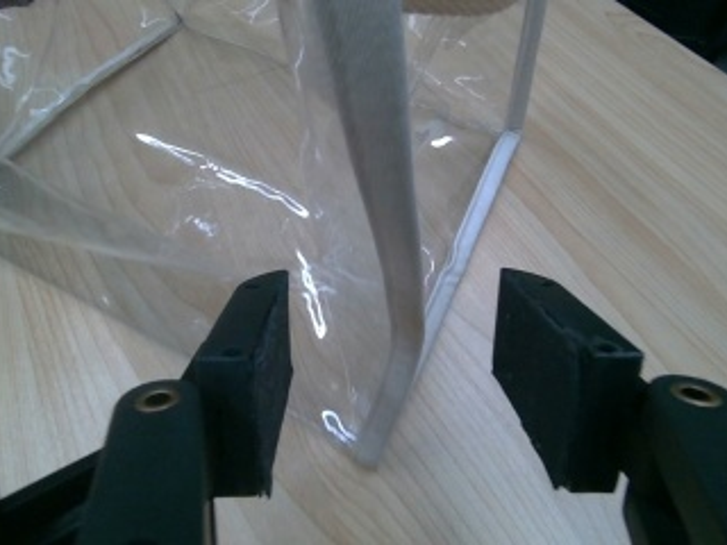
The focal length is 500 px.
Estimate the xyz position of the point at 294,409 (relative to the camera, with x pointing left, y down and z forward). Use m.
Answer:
(0.027, 0.053, 0.191)

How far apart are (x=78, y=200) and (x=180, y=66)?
11.7 cm

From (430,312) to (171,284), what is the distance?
0.116 metres

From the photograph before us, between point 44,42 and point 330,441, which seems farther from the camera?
point 44,42

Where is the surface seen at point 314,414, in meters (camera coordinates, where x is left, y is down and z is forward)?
(0.019, 0.055, 0.190)

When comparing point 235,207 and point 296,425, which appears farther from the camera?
point 235,207

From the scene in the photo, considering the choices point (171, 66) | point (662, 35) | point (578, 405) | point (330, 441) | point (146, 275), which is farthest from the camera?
point (662, 35)

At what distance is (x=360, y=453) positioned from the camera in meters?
0.183

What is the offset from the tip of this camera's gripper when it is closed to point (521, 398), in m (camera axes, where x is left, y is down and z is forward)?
(-0.023, 0.017, -0.020)

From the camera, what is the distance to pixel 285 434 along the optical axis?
7.30 inches

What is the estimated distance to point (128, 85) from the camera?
29.7cm

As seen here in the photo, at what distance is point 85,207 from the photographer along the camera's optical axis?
0.242 meters

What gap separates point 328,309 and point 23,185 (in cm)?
17.6

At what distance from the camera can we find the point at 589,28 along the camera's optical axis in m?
0.345

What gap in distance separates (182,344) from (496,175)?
0.581 feet

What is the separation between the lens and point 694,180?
0.874ft

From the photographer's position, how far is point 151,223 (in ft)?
0.784

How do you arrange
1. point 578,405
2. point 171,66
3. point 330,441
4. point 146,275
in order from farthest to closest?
point 171,66 > point 146,275 > point 330,441 > point 578,405

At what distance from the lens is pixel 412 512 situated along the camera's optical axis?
0.565 ft

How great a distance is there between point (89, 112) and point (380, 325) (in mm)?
215

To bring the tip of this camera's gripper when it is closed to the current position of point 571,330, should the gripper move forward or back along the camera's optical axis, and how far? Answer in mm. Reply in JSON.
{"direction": "back", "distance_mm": 36}

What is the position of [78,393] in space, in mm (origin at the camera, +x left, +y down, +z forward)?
(112, 48, 191)

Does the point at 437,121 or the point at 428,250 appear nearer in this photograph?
the point at 428,250

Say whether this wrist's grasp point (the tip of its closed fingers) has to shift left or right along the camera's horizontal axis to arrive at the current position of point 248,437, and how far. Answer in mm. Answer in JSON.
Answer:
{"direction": "left", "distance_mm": 23}

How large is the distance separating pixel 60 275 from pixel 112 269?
0.023m

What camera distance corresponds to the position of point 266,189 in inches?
9.97

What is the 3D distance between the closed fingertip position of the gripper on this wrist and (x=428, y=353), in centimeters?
10.0
